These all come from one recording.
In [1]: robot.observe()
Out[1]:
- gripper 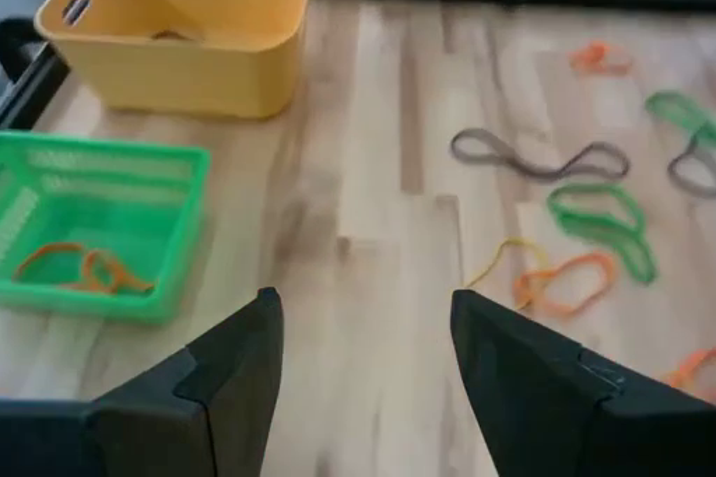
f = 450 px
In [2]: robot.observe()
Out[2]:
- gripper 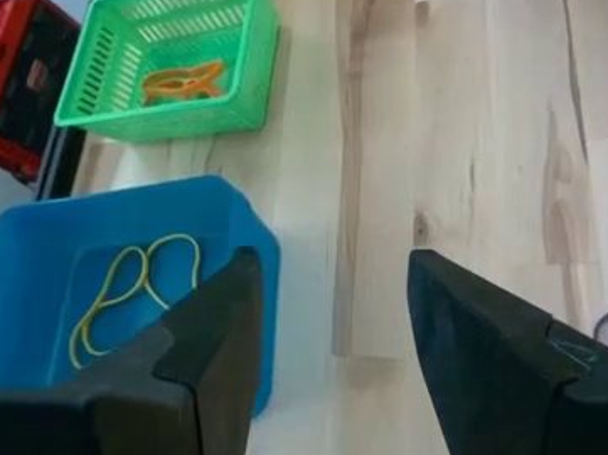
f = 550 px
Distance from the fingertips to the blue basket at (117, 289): twenty-nine centimetres.
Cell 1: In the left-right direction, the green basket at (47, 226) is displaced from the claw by twenty-one centimetres to the left.
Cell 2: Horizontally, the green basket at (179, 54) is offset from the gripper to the left.
